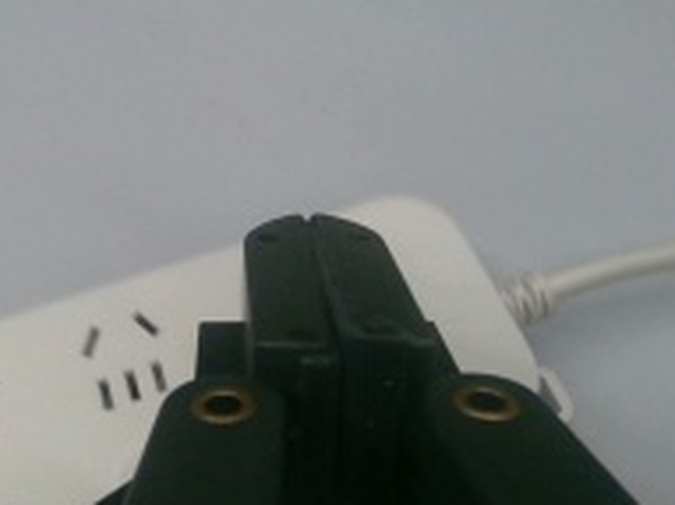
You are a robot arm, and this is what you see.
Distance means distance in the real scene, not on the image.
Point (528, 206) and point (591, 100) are 5 centimetres apart.
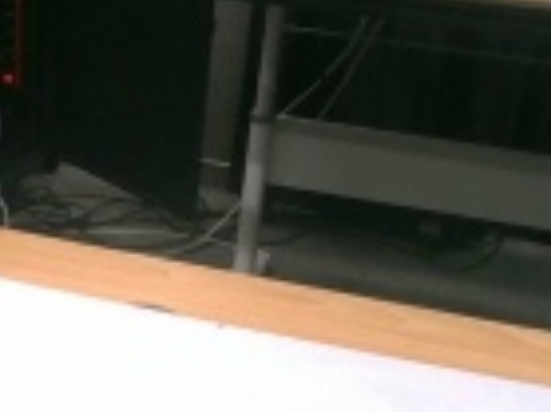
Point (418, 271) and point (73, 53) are 102 centimetres apart.
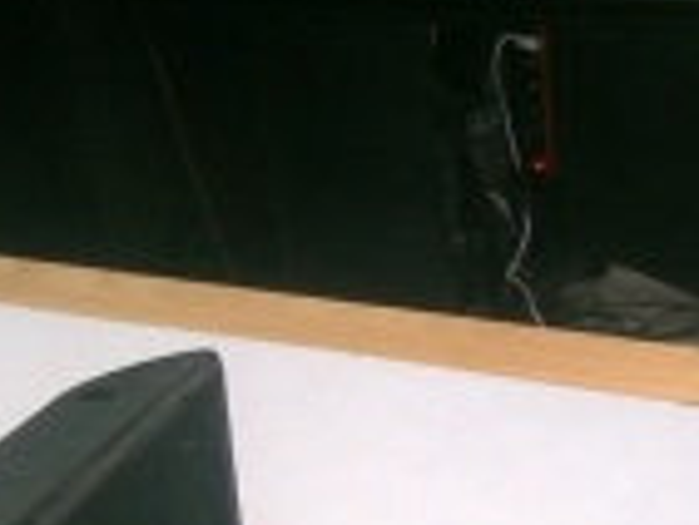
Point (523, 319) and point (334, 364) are 161 centimetres apart.
